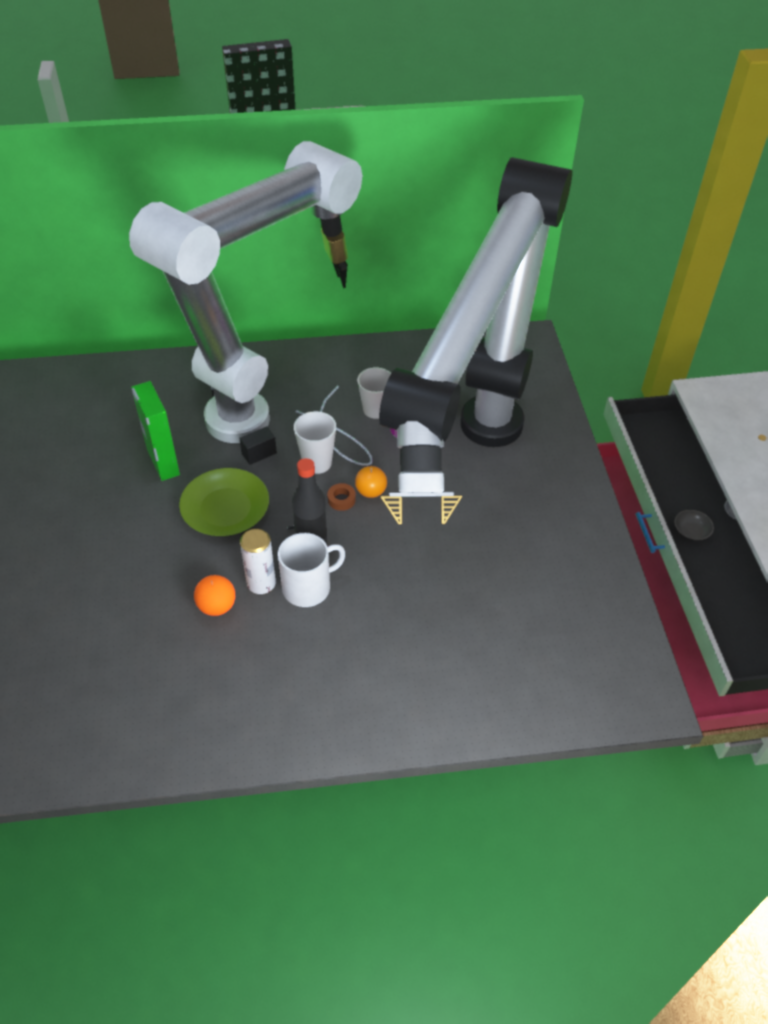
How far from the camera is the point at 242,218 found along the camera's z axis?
5.634 ft

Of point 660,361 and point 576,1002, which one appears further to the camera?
point 660,361

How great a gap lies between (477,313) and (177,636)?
773 millimetres

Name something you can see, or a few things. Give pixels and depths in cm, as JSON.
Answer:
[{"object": "bottle", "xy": [309, 502], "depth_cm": 174.3}, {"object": "can", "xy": [258, 561], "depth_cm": 172.3}]

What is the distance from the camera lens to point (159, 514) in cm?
192.3

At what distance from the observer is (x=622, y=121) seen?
4233 mm

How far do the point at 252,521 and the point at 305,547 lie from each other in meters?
0.16

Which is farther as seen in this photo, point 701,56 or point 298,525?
point 701,56

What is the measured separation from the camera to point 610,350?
10.747ft

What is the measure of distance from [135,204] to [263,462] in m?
0.60

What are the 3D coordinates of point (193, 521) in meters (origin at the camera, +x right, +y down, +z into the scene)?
(-0.369, 0.018, 1.892)

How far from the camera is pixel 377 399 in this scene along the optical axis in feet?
6.71

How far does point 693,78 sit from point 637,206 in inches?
44.20

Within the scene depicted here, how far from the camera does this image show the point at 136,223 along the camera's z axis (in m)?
1.64

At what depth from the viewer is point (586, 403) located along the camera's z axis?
10.209 ft

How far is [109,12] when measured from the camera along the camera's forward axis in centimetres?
419.4

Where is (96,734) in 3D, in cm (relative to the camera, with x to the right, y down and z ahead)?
(-47.7, 36.9, 162.1)

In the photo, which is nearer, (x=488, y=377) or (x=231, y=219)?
(x=231, y=219)
